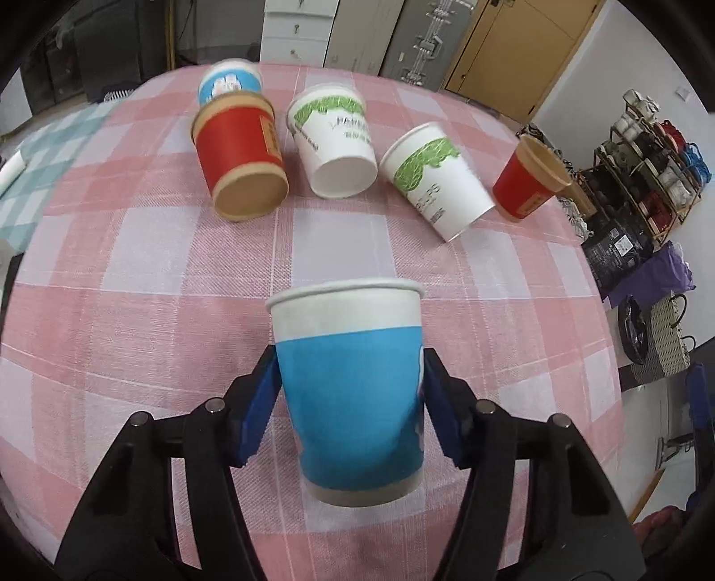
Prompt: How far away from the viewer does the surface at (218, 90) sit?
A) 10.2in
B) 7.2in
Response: B

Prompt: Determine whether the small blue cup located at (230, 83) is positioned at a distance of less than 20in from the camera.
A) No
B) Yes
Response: B

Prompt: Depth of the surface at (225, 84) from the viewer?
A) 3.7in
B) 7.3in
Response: B

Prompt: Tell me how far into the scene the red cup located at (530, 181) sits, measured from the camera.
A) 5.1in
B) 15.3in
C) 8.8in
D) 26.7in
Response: C

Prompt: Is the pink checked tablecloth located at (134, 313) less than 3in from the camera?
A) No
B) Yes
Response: A

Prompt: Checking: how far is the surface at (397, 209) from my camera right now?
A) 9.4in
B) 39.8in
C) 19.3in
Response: A

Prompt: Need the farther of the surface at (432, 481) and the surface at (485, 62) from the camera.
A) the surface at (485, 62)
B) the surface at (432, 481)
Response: A

